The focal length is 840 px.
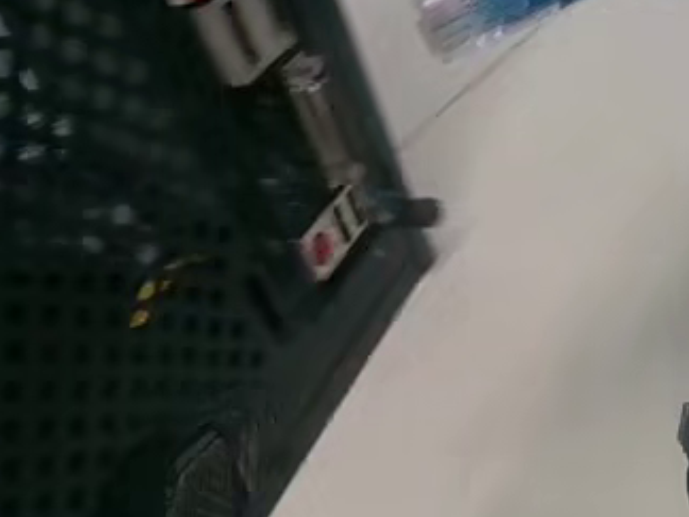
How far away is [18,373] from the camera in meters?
0.159

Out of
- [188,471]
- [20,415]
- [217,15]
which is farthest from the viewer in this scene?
[217,15]

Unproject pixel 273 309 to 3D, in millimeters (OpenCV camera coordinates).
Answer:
(-18, 14, 220)

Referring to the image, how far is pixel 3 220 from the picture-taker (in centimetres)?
15.7

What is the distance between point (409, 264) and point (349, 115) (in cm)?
5.5

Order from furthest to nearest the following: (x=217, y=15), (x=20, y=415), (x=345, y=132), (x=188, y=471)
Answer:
1. (x=345, y=132)
2. (x=217, y=15)
3. (x=20, y=415)
4. (x=188, y=471)

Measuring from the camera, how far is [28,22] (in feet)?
0.534

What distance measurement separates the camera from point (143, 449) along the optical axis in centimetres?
8.5

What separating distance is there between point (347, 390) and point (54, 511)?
4.04 inches

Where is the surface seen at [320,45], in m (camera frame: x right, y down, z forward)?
(-0.006, -0.057, 0.236)

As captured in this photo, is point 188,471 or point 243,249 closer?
point 188,471

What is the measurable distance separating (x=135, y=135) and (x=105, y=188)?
1.4 cm

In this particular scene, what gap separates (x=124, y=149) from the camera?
0.180 metres

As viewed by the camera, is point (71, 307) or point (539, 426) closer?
point (71, 307)

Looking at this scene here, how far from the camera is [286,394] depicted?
22.3 cm

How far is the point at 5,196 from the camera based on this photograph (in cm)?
15.8

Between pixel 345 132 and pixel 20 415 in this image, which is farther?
pixel 345 132

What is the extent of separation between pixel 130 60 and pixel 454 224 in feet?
0.488

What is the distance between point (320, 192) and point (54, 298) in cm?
9.1

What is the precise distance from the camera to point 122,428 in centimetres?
17.8

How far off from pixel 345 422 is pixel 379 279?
0.047m

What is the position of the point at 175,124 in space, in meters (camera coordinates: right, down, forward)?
(-0.037, -0.029, 0.192)

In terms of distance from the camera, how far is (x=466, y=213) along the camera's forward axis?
0.996 feet
